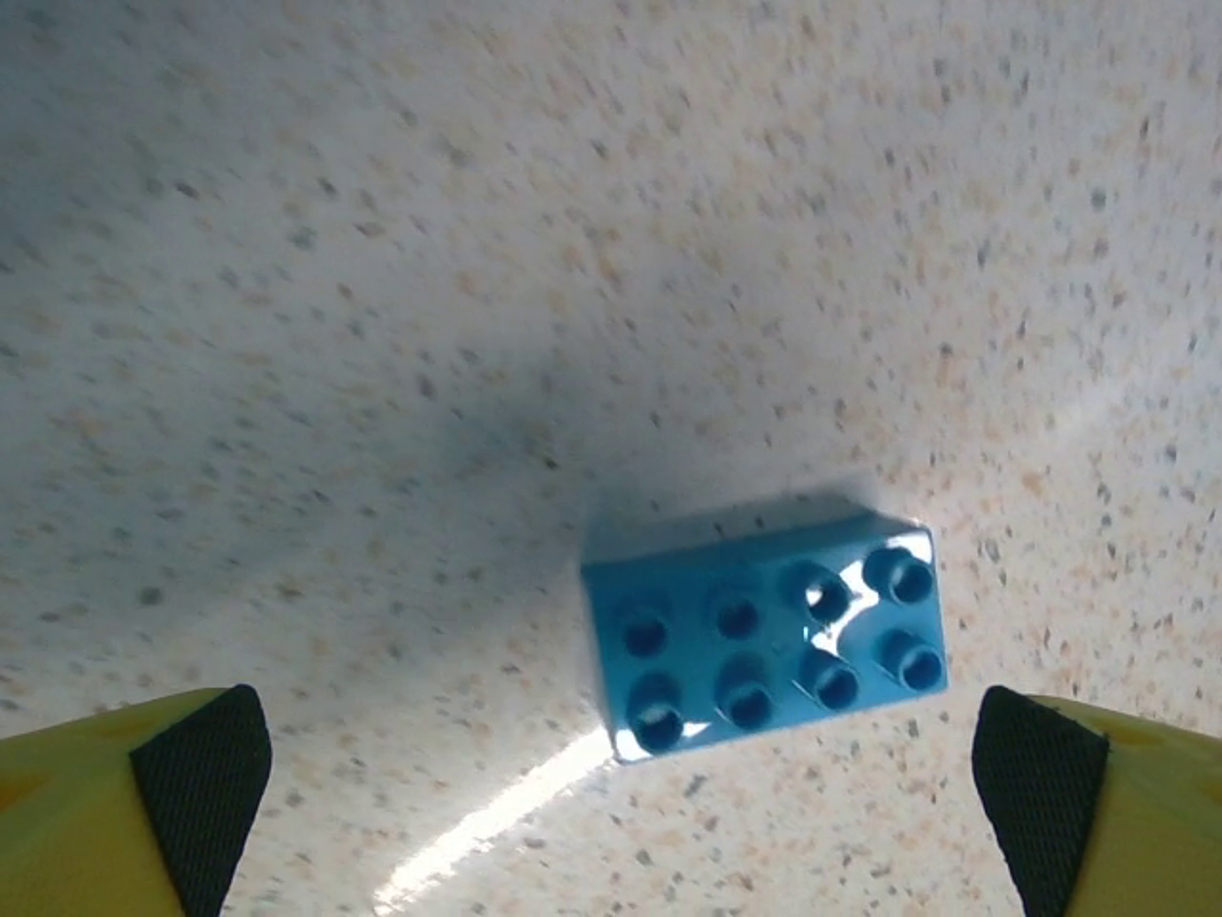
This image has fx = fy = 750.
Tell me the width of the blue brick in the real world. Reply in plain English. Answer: That'd be about 34 millimetres.
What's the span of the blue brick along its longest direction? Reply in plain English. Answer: Estimated 61 millimetres.
